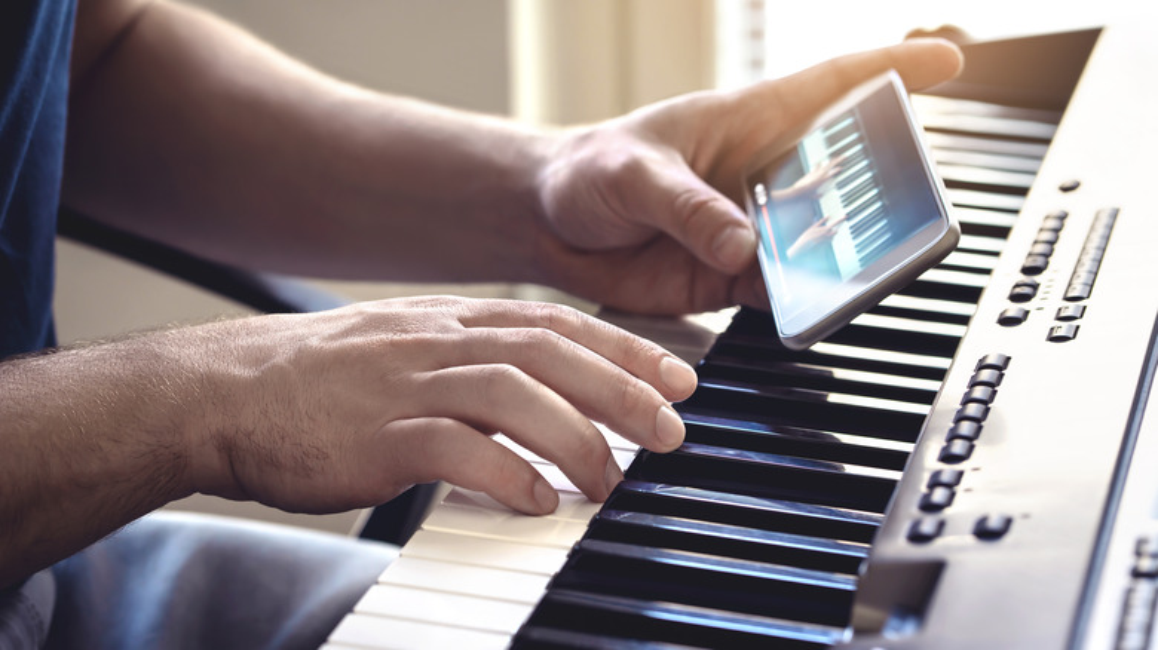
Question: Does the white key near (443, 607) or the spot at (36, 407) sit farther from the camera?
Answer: The spot at (36, 407)

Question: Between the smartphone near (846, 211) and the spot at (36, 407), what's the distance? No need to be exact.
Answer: 30 cm

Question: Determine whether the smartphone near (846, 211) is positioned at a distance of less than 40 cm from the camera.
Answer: No

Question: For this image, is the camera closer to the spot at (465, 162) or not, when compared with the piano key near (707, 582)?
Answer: No

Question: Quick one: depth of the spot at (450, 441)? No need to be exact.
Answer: 58 cm

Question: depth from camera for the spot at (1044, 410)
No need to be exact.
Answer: 56 cm

